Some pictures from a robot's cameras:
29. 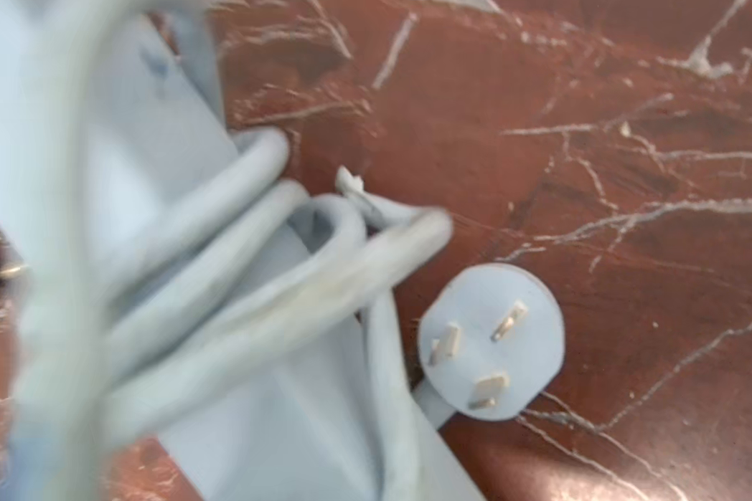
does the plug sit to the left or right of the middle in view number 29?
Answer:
right
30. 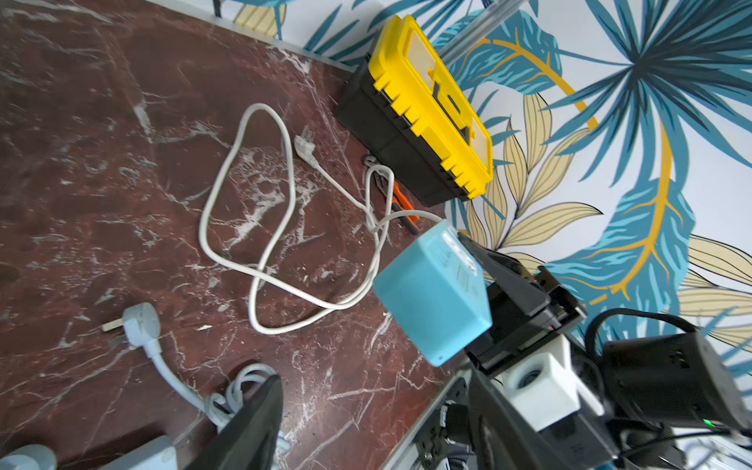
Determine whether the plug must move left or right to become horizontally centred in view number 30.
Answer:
right
